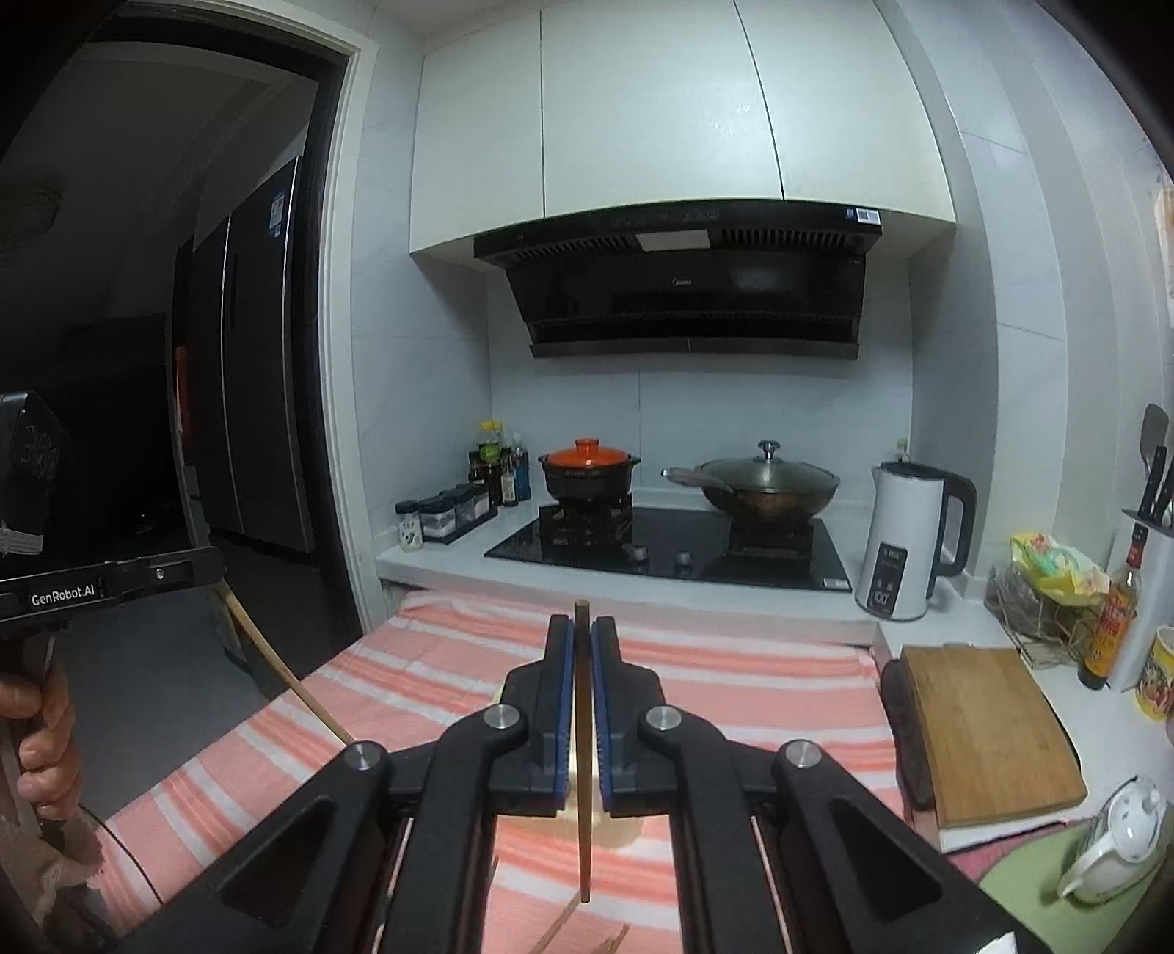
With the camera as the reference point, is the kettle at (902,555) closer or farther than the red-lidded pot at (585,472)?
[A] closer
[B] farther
[A]
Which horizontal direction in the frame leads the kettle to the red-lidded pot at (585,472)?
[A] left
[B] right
[A]
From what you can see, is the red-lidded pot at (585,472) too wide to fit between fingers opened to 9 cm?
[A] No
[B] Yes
[B]
